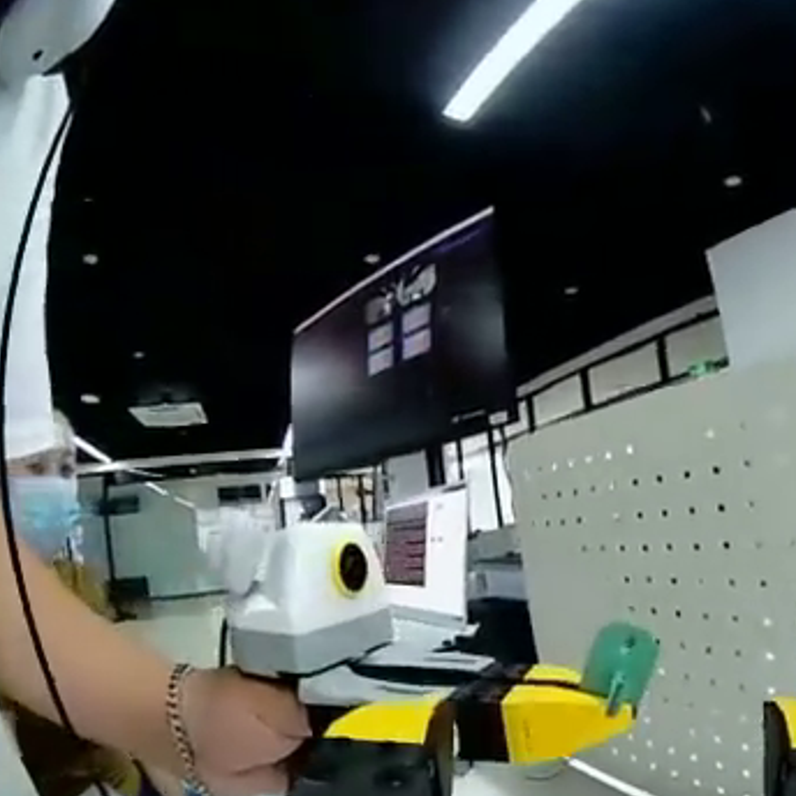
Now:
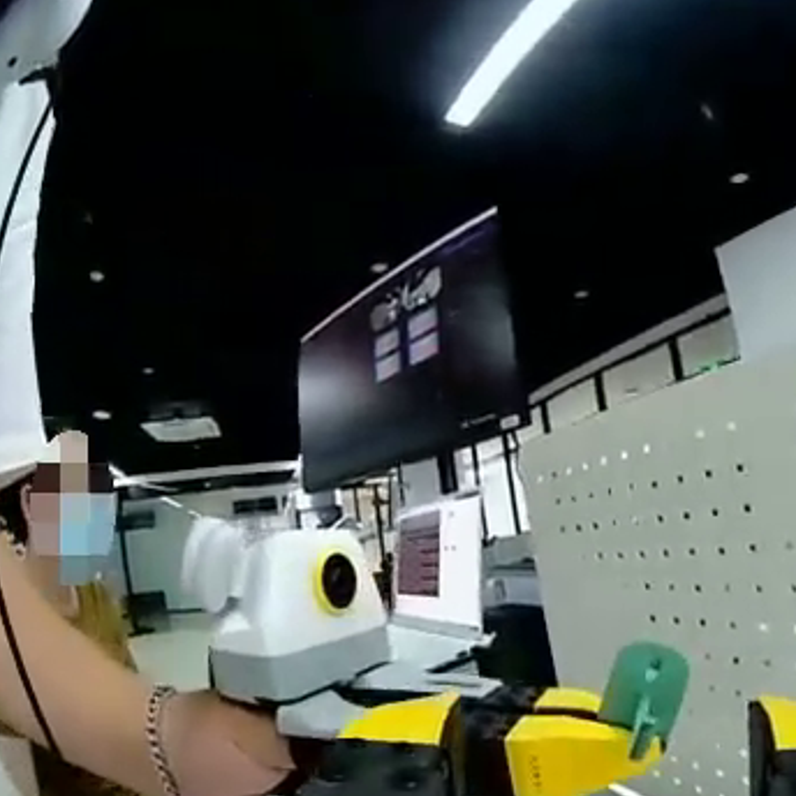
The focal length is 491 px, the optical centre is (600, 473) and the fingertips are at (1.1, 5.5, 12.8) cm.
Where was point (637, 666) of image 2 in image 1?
[613, 643]
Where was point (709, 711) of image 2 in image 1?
[685, 697]
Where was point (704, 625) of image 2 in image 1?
[680, 616]
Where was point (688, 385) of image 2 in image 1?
[678, 388]
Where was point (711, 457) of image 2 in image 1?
[695, 457]
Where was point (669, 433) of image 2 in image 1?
[656, 434]
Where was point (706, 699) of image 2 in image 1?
[683, 687]
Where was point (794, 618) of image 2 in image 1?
[773, 611]
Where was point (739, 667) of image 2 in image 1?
[713, 656]
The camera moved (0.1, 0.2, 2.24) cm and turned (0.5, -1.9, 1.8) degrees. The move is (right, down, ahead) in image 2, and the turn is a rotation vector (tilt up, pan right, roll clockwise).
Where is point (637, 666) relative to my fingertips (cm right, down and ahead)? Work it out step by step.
In image 1: (613, 643)
Lens distortion: too large to triangulate
Estimated depth ≈ 14.5 cm
Right of the camera ≈ 1.2 cm
Down from the camera ≈ 6.0 cm
From the fingertips = (right, down, depth) − fingertips = (1.2, 6.0, 14.5) − (1.1, 5.5, 12.8) = (0.1, 0.5, 1.7) cm
Between the fingers? no
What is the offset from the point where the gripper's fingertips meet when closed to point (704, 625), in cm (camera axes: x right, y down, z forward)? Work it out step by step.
In image 1: (680, 616)
Lens distortion: small
With the camera's turn undone = (680, 616) rotated by (-0.5, 1.9, -1.8) degrees = (702, 619)
Shift in y = 619 − 625 = -6 px, too small to triangulate
Estimated depth ≈ 33.2 cm
Right of the camera ≈ 7.4 cm
Down from the camera ≈ 10.8 cm
From the fingertips = (right, down, depth) − fingertips = (7.4, 10.8, 33.2) − (1.1, 5.5, 12.8) = (6.3, 5.3, 20.4) cm
Between the fingers? no
